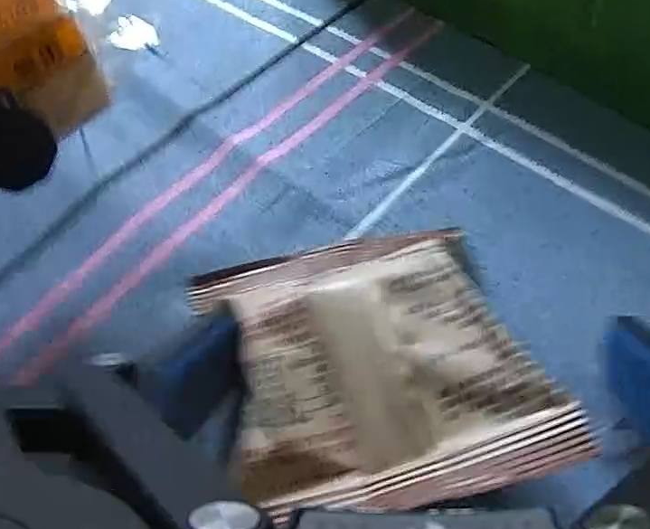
(1) How much distance separates the camera from the spot at (596, 233)? Reply in plain English.
Solution: 18.0 cm from the camera.
(2) Give the depth of the spot at (393, 326) relative to the camera. Reply in plain English.
Solution: That's 13.2 cm.
(3) What distance is the spot at (229, 116) from the camera at? Reply in plain English.
Solution: The camera is 21.7 cm from the spot at (229, 116).
(4) Work out how much farther the spot at (519, 88) lies from the camera than the spot at (14, 450) does. Reply in plain English.
Solution: The spot at (519, 88) sits 14.2 cm further back.
(5) The spot at (434, 50) is how far from the camera? Reply in plain English.
Solution: Close to 22.9 cm.
